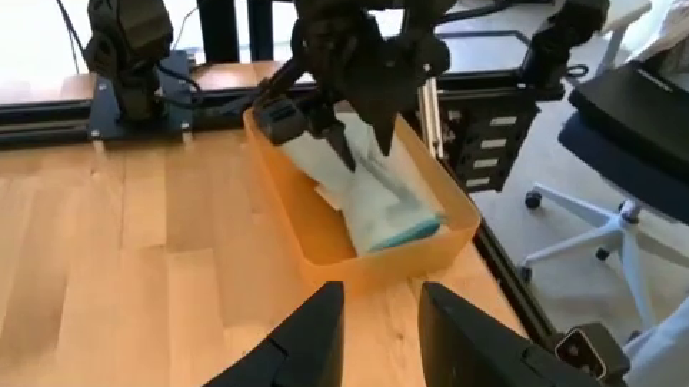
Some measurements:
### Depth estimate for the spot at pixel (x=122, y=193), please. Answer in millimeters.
approx. 536 mm

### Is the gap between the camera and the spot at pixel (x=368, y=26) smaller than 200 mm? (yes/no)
no

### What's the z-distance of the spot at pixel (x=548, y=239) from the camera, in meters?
approx. 1.651 m

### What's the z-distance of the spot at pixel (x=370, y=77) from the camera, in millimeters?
approx. 379 mm

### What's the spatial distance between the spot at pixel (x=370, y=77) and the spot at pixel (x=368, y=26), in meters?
approx. 0.041 m

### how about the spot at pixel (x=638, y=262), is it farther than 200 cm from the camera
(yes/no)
no

